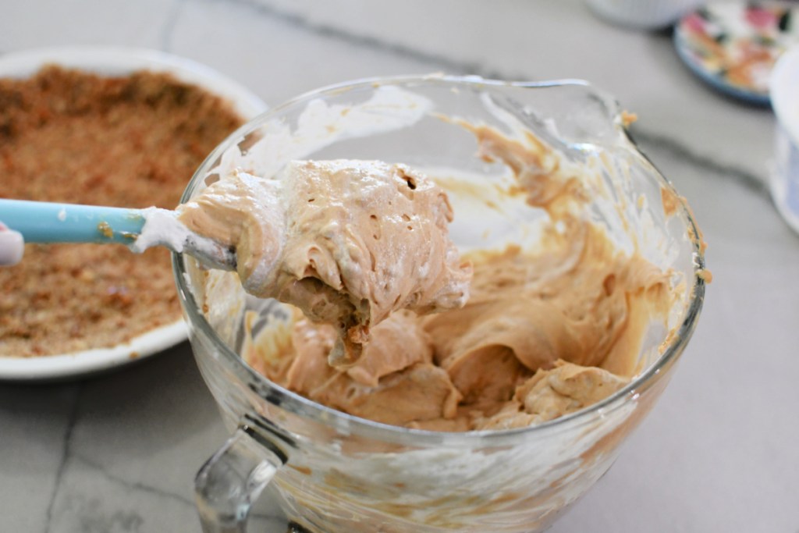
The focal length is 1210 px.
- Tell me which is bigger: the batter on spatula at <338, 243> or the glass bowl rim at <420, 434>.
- the glass bowl rim
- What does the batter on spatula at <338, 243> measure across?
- 8.1 cm
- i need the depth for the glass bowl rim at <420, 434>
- 43.7 cm
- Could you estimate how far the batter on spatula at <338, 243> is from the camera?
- 47.1 cm
